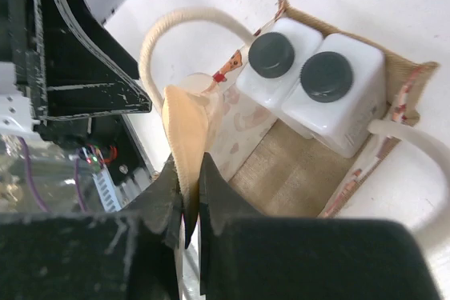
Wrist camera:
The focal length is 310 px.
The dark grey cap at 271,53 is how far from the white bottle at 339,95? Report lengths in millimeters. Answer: 61 millimeters
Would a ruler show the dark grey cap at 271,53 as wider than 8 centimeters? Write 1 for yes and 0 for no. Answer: 0
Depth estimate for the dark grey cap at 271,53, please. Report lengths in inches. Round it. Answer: 10 inches
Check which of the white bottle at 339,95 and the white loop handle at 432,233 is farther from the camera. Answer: the white loop handle
